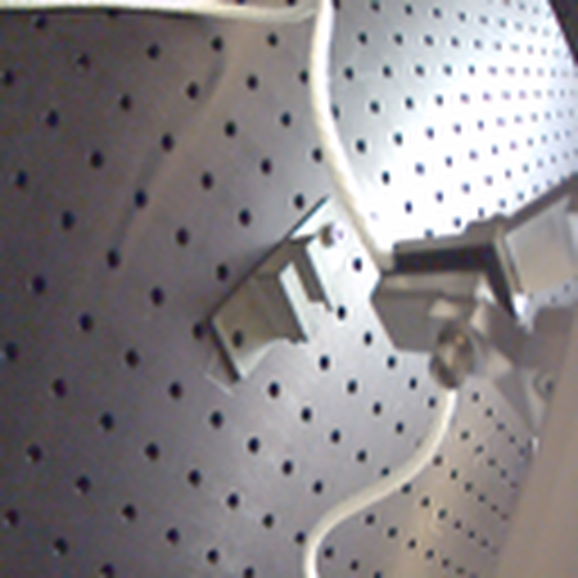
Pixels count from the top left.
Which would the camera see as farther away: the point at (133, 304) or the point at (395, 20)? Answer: point at (395, 20)
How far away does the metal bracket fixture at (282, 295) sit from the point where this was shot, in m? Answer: 0.224
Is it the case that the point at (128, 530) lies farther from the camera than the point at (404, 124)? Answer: no
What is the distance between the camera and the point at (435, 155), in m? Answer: 0.325
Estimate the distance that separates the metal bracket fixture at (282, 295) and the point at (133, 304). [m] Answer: 0.069
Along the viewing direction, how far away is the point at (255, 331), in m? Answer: 0.238
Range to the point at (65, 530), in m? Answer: 0.186
